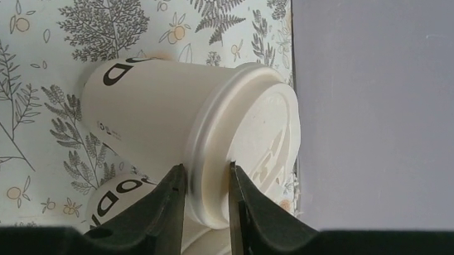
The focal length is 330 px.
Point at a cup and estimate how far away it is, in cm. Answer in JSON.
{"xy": [164, 113], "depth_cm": 15.6}
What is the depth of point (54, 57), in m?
0.21
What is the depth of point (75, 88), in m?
0.22
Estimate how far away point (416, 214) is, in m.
0.37
